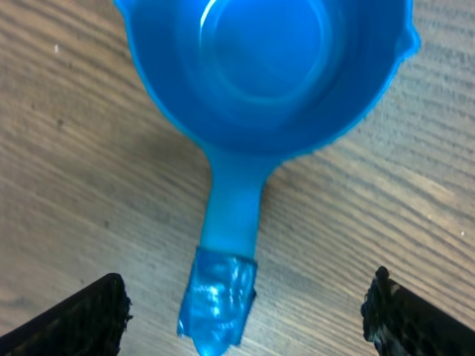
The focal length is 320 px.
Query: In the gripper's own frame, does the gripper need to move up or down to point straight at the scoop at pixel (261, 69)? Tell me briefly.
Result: Move the gripper up.
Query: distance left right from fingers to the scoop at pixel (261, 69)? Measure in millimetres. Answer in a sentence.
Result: The off-center distance of the scoop at pixel (261, 69) from the gripper centerline is 5 millimeters right.
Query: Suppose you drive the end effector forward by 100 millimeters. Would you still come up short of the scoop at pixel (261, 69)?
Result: No
